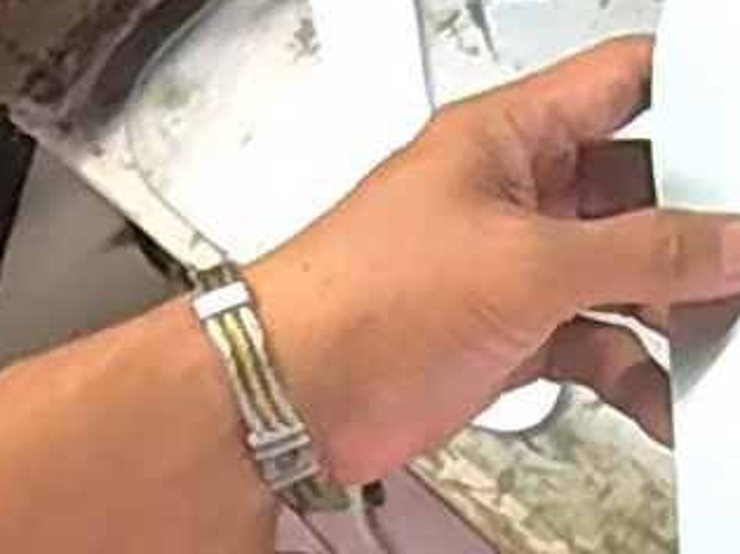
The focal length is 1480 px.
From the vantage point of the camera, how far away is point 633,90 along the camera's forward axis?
1.260 ft

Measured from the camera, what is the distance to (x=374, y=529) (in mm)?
1063

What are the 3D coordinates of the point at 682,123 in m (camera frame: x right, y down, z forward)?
(0.083, -0.041, 0.386)

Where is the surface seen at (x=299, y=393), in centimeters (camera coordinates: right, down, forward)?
(-1.6, 2.7, 35.3)

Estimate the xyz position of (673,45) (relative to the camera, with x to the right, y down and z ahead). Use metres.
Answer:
(0.080, -0.061, 0.384)

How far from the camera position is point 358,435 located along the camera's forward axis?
36.8 cm

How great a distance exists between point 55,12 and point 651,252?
1.203 feet

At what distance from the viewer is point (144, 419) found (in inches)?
13.82

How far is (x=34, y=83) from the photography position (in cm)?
71.7

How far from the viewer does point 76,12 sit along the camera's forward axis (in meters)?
0.652

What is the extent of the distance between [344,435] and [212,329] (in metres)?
0.042

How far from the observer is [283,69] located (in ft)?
2.267

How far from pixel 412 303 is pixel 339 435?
0.136 ft

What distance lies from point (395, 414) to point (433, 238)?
1.79 inches

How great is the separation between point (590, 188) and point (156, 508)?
0.455 ft

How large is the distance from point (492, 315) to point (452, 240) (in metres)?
0.020

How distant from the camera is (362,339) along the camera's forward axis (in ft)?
1.132

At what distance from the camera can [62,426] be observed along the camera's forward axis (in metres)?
0.351
